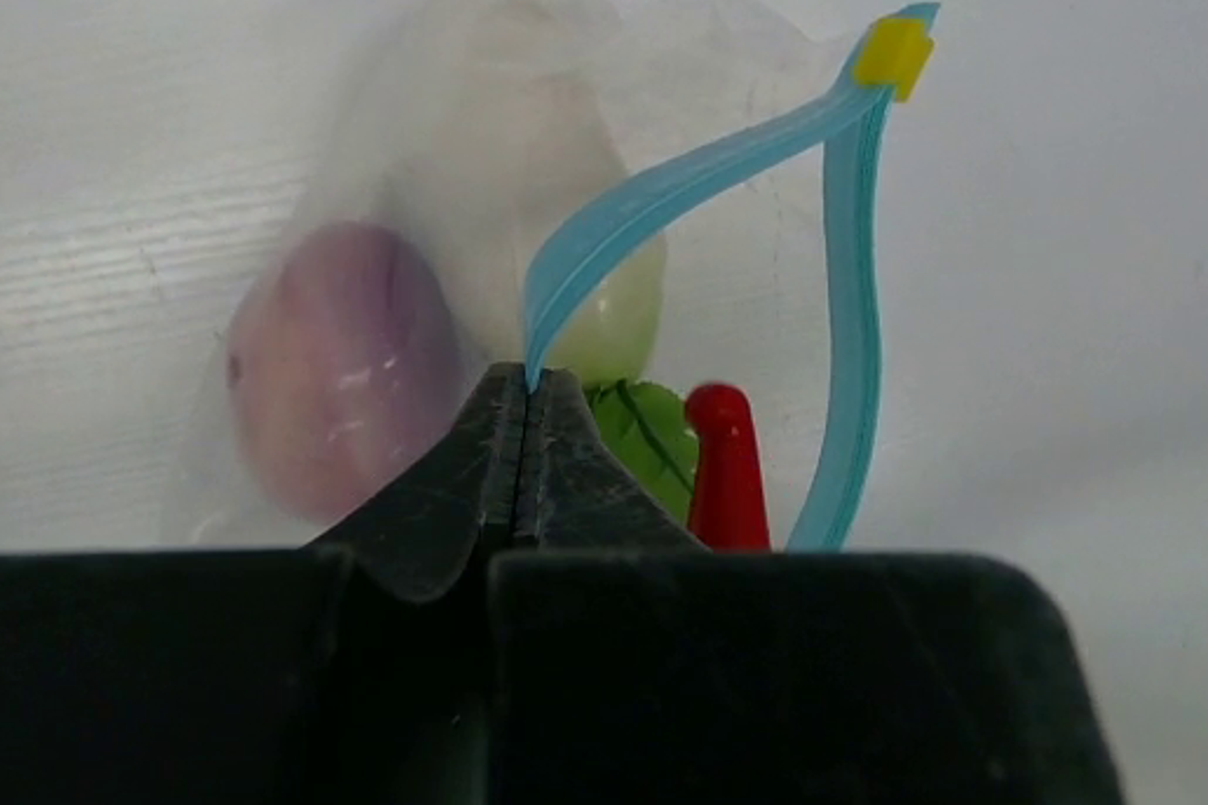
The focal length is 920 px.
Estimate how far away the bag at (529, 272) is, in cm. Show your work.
True span ≈ 20.0 cm
Endpoints: (283, 238), (873, 320)
Span in pixels = √((873 - 283)² + (320 - 238)²) = 596 px
Distance = focal length × true span / span in pixels = 920 × 20.0 / 596 = 30.9 cm
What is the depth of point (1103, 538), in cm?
34.6
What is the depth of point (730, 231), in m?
0.31
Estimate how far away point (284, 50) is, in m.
0.28
